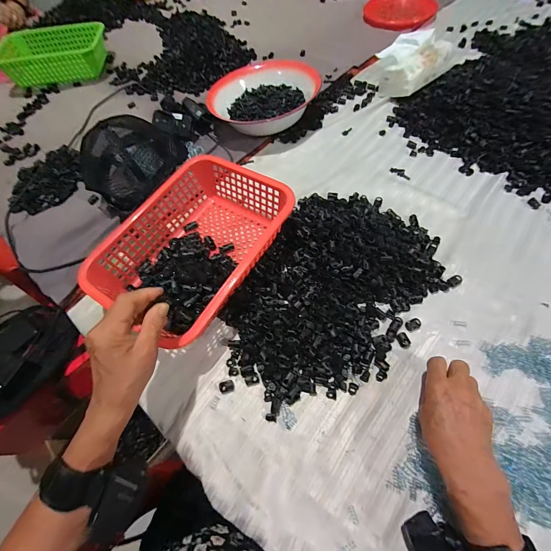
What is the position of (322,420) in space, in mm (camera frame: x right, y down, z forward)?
(61, 187, 364)

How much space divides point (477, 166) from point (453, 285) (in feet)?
0.960

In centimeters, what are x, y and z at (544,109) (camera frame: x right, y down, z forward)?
(50.2, -30.9, 52.6)

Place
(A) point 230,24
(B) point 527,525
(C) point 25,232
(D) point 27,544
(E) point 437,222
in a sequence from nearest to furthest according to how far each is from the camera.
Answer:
(D) point 27,544
(B) point 527,525
(E) point 437,222
(C) point 25,232
(A) point 230,24

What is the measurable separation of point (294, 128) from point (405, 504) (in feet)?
2.247

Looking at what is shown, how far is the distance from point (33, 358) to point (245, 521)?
589 millimetres

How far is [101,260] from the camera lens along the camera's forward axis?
426 mm

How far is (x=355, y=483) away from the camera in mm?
329

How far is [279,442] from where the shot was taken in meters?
0.352

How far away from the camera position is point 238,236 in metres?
0.517

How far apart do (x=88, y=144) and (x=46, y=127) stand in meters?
0.376

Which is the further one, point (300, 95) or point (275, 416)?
point (300, 95)

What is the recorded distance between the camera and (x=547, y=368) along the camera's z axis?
14.32 inches

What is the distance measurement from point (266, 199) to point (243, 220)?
6.9 cm

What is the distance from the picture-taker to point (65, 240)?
53.1 centimetres

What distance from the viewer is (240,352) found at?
1.344ft

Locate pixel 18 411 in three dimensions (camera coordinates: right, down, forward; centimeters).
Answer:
(-53.3, 28.3, 58.4)

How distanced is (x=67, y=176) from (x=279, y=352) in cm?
60.0

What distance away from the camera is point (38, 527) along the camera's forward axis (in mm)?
246

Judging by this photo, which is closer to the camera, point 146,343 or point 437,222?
point 146,343

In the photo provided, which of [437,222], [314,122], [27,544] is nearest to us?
[27,544]

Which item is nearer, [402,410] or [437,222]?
[402,410]

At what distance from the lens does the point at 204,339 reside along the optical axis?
427 millimetres
